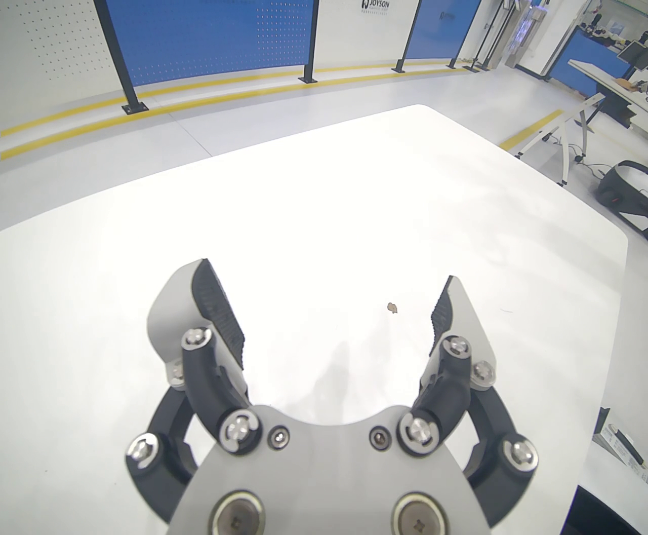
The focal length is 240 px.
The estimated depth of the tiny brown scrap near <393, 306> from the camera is 27.3 centimetres.
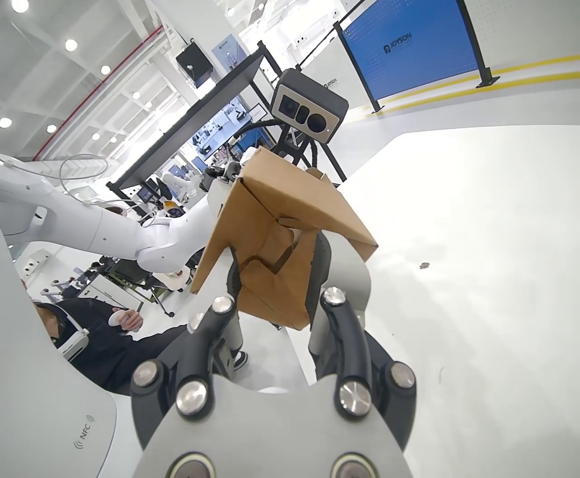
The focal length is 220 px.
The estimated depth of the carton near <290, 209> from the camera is 12.3 centimetres.
